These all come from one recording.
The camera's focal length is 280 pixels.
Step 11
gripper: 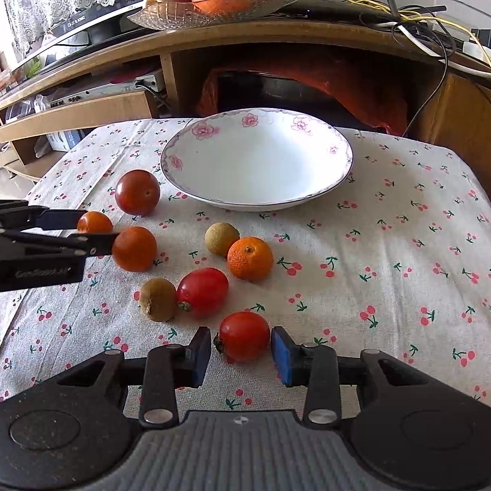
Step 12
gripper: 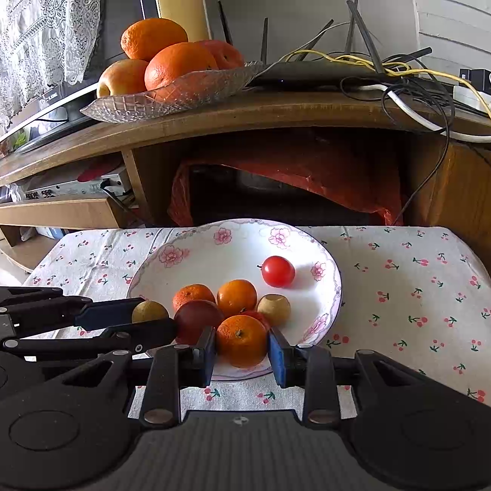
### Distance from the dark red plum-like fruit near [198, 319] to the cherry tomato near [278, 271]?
~91 mm

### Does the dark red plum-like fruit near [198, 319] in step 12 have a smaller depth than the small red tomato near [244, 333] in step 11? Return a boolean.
false

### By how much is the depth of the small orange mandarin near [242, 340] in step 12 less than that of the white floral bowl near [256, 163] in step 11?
143 mm

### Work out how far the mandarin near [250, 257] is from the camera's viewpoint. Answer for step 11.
~182 mm

